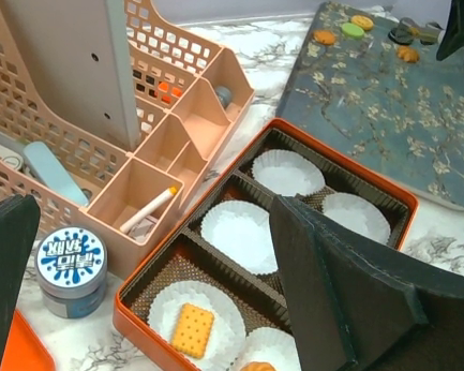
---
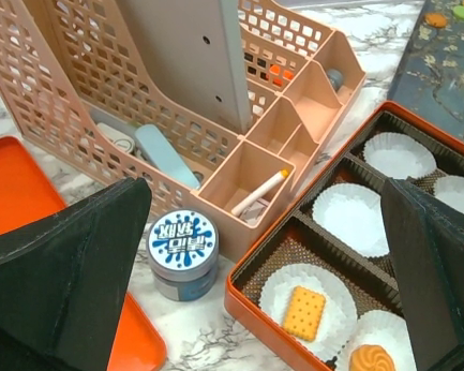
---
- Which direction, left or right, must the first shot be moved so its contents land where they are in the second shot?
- right
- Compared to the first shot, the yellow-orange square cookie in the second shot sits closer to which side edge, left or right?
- right
